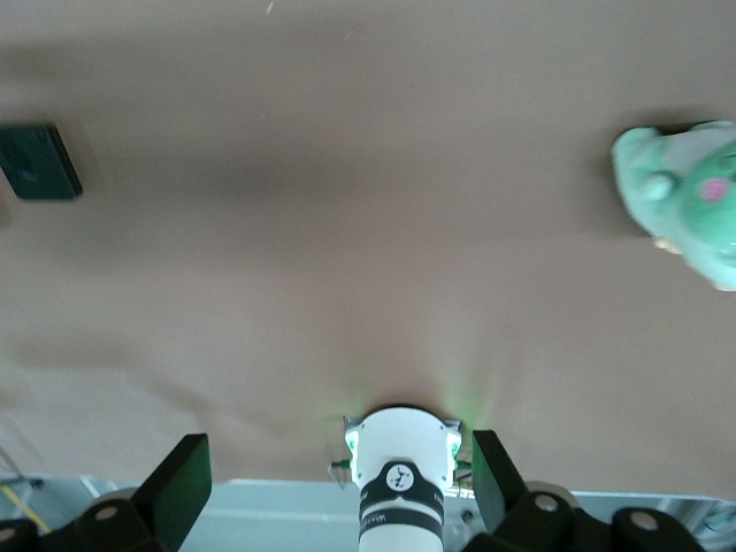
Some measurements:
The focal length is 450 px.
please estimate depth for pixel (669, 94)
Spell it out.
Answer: forty-one centimetres
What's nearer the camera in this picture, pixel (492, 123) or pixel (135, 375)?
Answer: pixel (492, 123)
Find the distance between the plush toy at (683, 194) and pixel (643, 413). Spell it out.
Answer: forty-five centimetres
